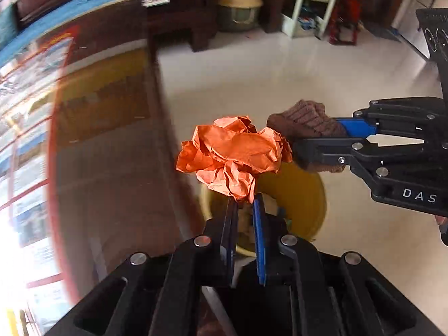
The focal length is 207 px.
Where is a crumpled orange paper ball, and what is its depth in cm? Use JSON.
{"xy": [233, 155], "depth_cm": 11.2}
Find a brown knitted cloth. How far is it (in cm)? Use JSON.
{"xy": [306, 124], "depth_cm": 14.7}
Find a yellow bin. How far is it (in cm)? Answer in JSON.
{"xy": [297, 190], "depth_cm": 55.6}
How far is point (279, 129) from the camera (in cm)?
15.0
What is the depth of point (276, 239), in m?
0.08
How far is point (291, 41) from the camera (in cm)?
137.3
